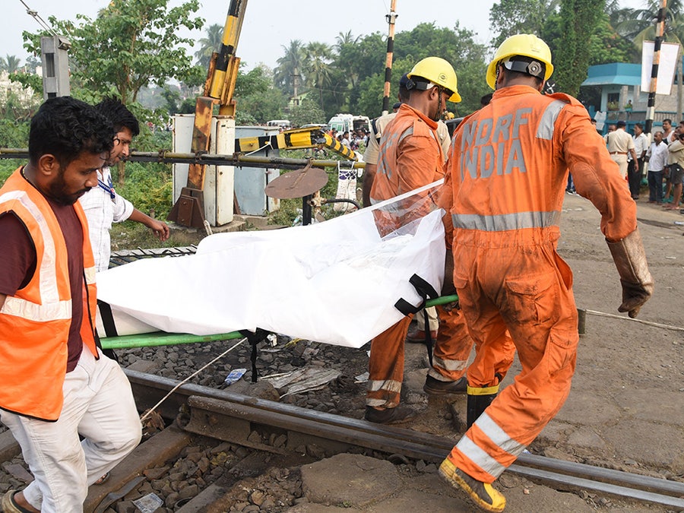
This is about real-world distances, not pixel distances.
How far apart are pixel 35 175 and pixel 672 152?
14269 mm

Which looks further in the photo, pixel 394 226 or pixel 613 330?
pixel 613 330

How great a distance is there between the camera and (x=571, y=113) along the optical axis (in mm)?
2678

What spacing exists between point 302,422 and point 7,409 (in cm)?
173

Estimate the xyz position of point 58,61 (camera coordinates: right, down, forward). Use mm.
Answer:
(-2759, -1891, 6069)

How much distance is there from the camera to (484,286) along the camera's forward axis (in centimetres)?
287

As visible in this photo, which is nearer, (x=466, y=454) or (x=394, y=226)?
(x=466, y=454)

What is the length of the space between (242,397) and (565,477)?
1.86m

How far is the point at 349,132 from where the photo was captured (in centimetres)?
2962

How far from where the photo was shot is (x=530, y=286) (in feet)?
8.97

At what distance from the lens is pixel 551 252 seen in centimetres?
277

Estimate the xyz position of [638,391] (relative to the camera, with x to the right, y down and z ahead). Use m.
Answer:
(2.03, 0.92, 4.39)

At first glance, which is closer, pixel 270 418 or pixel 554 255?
pixel 554 255

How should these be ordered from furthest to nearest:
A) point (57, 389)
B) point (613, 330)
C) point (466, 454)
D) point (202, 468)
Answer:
point (613, 330) > point (202, 468) > point (466, 454) > point (57, 389)

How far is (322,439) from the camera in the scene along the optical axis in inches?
140

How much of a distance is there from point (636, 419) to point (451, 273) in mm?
1588

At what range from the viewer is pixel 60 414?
232 centimetres

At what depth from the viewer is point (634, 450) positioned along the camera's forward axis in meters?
3.58

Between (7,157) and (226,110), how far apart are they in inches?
123

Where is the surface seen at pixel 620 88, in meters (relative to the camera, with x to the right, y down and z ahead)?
(16.47, -9.94, 38.00)

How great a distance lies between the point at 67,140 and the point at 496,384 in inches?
90.8

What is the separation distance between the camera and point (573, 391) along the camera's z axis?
14.4ft

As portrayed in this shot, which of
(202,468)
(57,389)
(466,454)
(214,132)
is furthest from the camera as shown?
(214,132)
